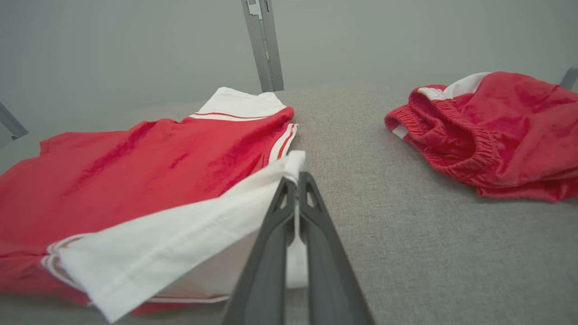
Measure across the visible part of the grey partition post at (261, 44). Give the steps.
Physical span ≈ 7.5 cm
Edge pixels: (251, 46), (277, 43)
Span in the image = sqrt((277 - 251)^2 + (46 - 43)^2) = 26 px
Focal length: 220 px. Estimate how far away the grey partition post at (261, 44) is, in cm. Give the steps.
Depth = focal length * physical span / span in the image = 220 * 7.5 / 26 = 63.5 cm
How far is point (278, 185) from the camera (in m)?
0.097
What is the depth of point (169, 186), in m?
0.234
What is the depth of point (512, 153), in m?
0.177
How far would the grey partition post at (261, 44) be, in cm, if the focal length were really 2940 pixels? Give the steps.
Depth = focal length * physical span / span in the image = 2940 * 7.5 / 26 = 848.1 cm
